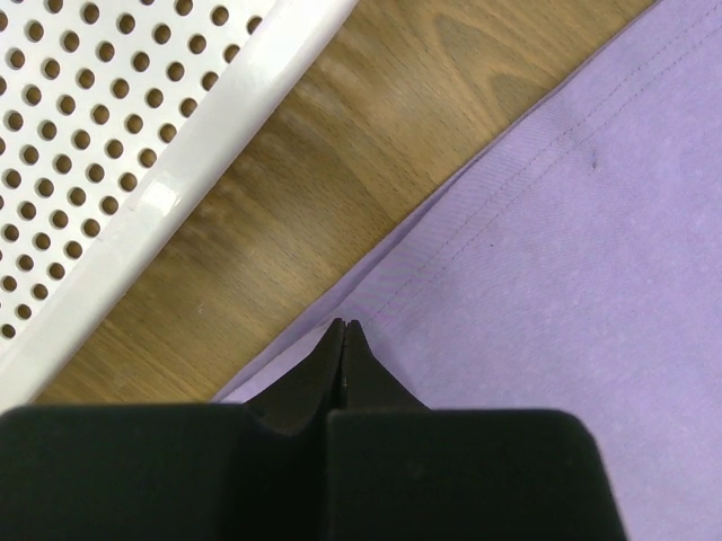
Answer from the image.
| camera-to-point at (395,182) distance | 162 millimeters |
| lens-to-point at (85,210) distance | 164 millimeters |
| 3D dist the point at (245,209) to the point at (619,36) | 143 millimeters |
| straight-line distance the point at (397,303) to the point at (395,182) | 46 millimeters |
